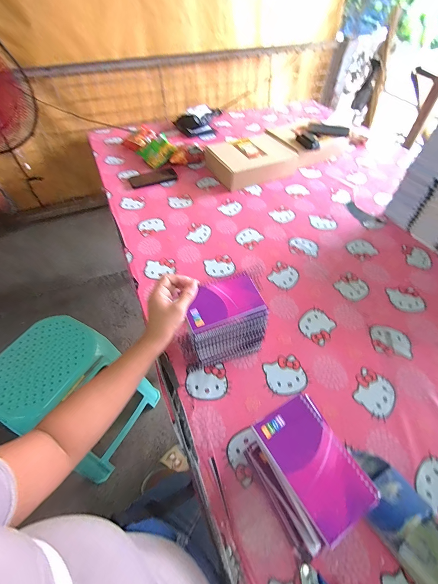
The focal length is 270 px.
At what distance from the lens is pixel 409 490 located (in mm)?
370

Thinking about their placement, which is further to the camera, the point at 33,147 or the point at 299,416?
the point at 33,147

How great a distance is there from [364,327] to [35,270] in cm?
175.5

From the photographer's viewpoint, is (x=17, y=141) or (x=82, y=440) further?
(x=17, y=141)

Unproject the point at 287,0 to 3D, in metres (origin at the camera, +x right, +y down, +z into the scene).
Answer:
(0.378, -1.617, 1.497)

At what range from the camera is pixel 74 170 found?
1.379 metres

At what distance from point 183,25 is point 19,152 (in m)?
0.894

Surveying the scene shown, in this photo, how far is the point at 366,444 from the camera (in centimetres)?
45.3

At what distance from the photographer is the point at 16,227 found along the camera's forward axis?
143.1 cm

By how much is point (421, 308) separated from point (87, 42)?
1.454 metres

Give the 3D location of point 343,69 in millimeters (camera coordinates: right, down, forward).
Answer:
(692, -1242, 1502)

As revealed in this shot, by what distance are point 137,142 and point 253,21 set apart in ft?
2.670

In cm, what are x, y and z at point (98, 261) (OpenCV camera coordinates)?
(-78.0, -19.6, 174.7)

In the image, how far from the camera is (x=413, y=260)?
0.728m

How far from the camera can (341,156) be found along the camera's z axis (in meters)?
1.081

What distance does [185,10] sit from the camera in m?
1.120

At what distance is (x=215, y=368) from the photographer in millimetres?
532

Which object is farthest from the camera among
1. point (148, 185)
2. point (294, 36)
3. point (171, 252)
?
point (294, 36)

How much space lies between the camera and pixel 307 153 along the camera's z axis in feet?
3.403

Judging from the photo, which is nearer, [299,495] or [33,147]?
[299,495]

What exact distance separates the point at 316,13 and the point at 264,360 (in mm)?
1985

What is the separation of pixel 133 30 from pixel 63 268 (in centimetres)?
125.0

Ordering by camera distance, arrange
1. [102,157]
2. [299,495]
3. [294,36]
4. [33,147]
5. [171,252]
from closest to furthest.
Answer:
[299,495]
[171,252]
[102,157]
[33,147]
[294,36]
